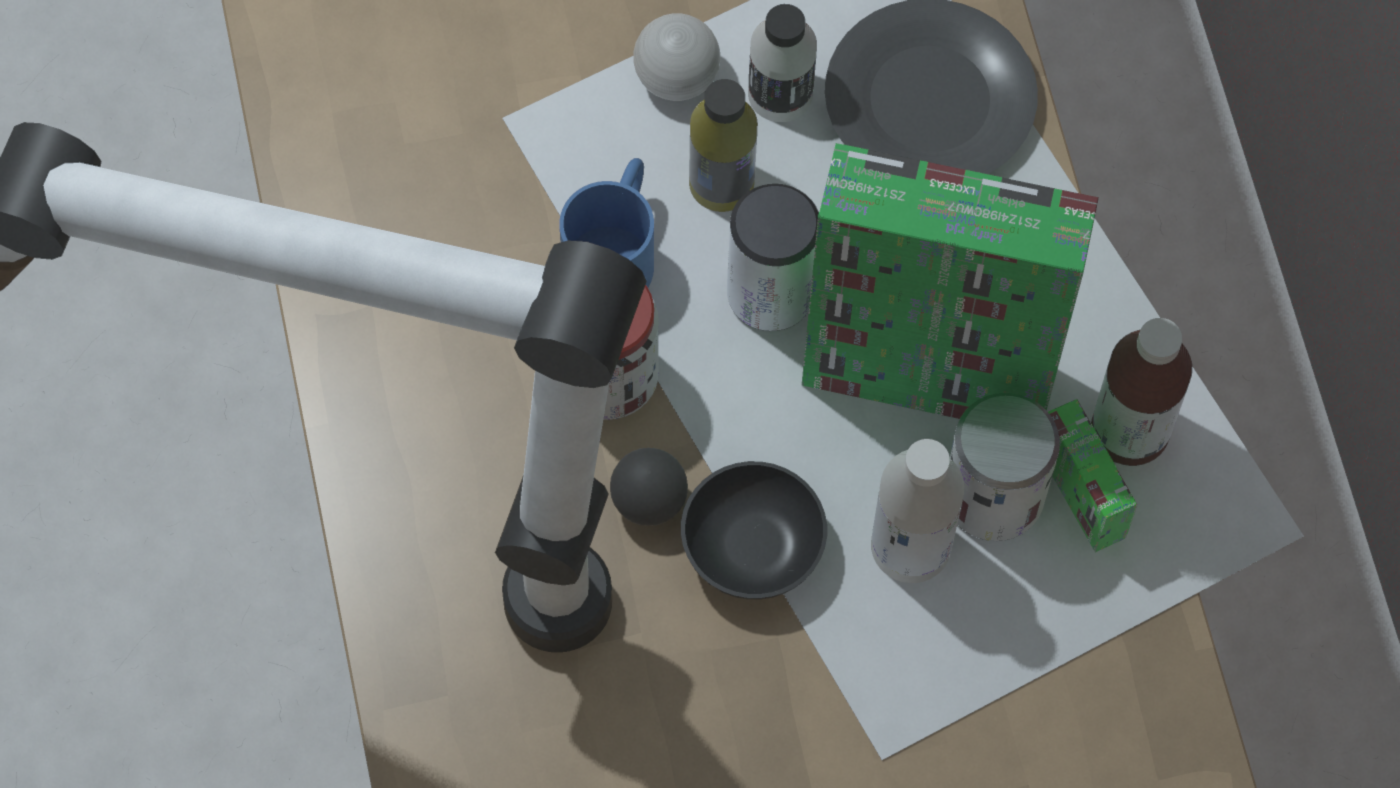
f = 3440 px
> Estimate the true distance between the plate seen at (932, 86) and the bowl seen at (754, 530). Use m. Return JSON.
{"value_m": 0.39}
> Estimate the true distance between the bottle seen at (917, 512) and the can seen at (1004, 464). Use m. Return JSON.
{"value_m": 0.08}
> Estimate the true distance between point (920, 386) and point (664, 515). Use m. Return JSON.
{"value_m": 0.21}
> Estimate the true distance between point (565, 630) and point (990, 120). Use m. Return JSON.
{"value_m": 0.53}
